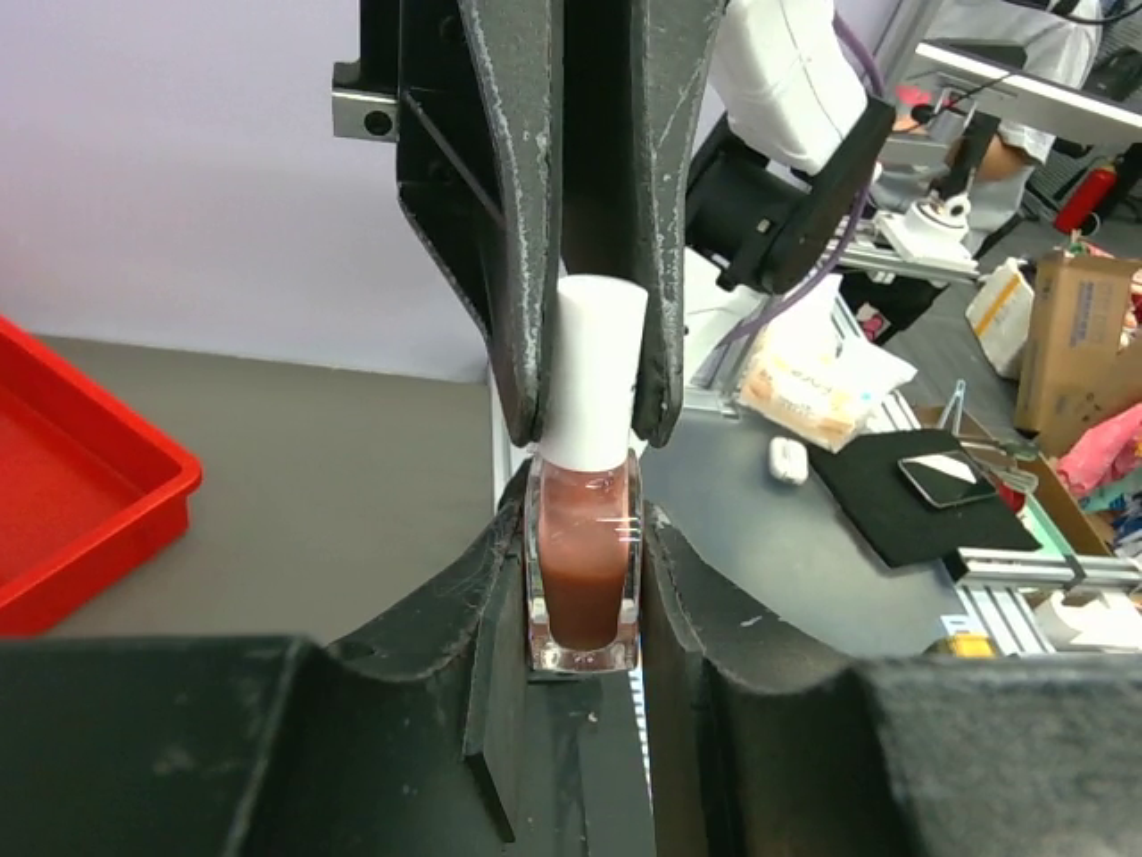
1. In the real world, how wide is the nail-polish bottle? I need it in centimetres. No need to be exact. Return JSON.
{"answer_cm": 2}
2. Give me a length estimate for the nail-polish bottle. I need it in centimetres. No need to be exact. Return JSON.
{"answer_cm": 7}
3. depth of the nail-polish bottle
I need it in centimetres. No need to be exact. Return JSON.
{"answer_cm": 12}
